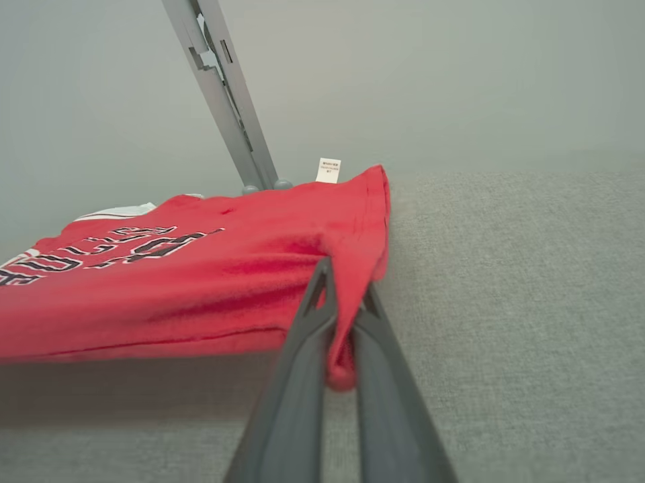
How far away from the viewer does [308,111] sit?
603 mm

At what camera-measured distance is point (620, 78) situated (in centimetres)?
54.1

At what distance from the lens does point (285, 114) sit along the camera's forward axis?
1.996ft

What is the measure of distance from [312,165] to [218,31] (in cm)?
27.6

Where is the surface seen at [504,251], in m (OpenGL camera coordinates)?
(0.133, -0.008, -0.238)

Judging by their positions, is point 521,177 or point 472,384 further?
point 521,177

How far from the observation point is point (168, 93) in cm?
58.8

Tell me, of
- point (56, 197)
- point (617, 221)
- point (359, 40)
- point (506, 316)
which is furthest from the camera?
point (56, 197)

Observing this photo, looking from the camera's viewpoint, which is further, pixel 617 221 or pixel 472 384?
pixel 617 221

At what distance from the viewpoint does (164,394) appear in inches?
8.07

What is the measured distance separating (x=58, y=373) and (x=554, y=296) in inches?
13.53

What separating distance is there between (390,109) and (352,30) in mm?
145

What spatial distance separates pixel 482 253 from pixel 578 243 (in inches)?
2.70

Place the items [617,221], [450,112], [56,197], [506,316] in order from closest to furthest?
1. [506,316]
2. [617,221]
3. [450,112]
4. [56,197]

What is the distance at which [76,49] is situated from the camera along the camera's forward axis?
54.3cm

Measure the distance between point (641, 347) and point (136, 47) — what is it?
28.20 inches

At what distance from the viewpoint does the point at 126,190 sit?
71.9cm

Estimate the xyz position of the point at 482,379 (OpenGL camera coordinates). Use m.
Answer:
(0.085, -0.074, -0.174)

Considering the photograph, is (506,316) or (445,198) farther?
(445,198)

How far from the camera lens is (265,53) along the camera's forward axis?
0.55 m

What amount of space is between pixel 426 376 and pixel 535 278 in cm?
10.5

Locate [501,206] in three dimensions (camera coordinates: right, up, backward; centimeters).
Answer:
(15.5, 3.0, -28.1)

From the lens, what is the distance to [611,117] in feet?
1.91
